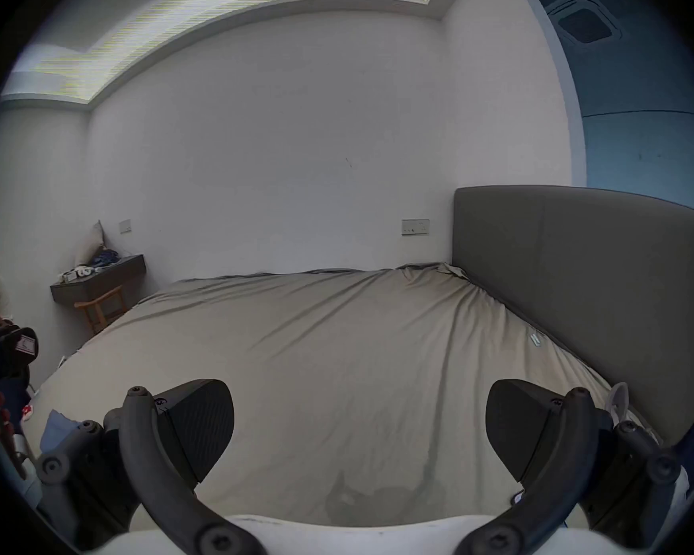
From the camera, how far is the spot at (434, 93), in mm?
1020mm
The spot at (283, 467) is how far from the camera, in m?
0.307m
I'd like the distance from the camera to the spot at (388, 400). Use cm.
45.9cm
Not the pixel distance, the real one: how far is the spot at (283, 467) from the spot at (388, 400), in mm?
269mm
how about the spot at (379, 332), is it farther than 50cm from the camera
yes
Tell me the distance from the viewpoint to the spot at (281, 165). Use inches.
46.3in
